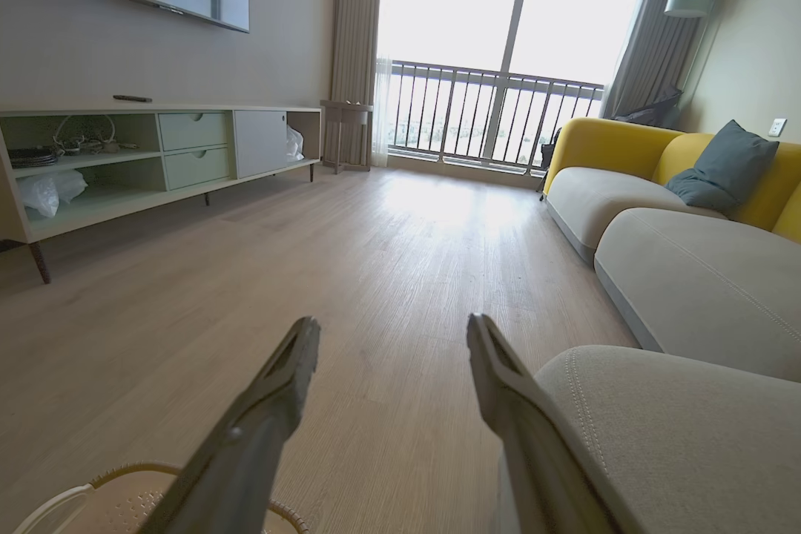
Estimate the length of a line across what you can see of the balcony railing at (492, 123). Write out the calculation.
Physical size ≈ 80.4 cm
Opposite edges: (487, 166), (498, 73)
Apparent size = √((498 - 487)² + (166 - 73)²) = 94 px
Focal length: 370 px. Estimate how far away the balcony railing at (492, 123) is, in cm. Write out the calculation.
Depth = focal length × physical size / apparent size = 370 × 80.4 / 94 = 316.5 cm
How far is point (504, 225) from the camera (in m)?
2.15
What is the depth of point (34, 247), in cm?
101.9
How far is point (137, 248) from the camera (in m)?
1.37
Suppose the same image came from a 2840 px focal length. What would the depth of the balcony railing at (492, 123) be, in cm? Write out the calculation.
Depth = focal length × physical size / apparent size = 2840 × 80.4 / 94 = 2429.1 cm
